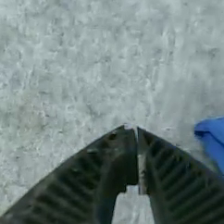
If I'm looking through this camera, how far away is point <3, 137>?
roughly 22.2 cm

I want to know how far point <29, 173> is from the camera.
roughly 22.2 cm

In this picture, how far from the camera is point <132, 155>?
roughly 12.3 cm

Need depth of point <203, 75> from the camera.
roughly 22.9 cm

